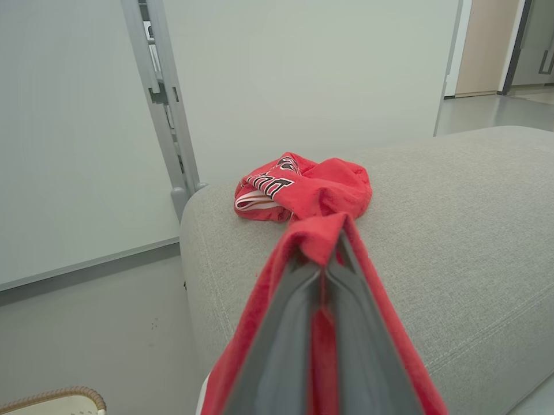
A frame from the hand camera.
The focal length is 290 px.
farther of the spot at pixel 0,169 and the spot at pixel 485,66: the spot at pixel 485,66
farther one between the spot at pixel 203,204 and the spot at pixel 317,144: the spot at pixel 317,144
the spot at pixel 118,210 range from camera: 32.1 in
which farther the spot at pixel 127,201 vs the spot at pixel 535,267: the spot at pixel 127,201
line length the spot at pixel 0,169 to the spot at pixel 317,144: 31.8 in
